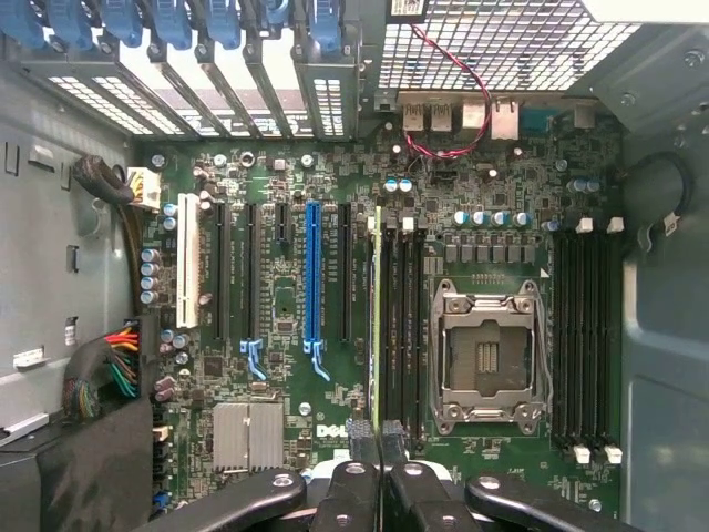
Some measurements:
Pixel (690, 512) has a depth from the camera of 9 in.
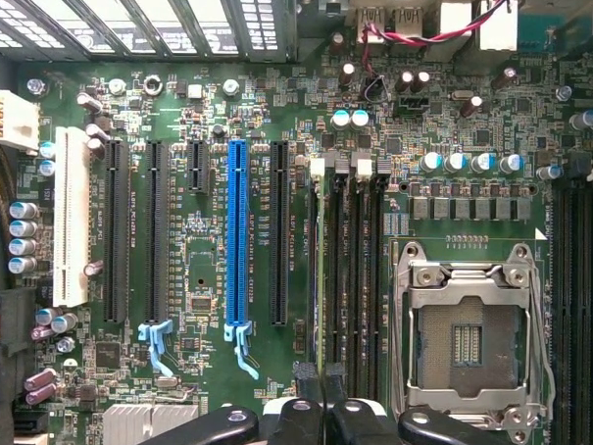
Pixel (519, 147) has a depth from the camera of 8 in.
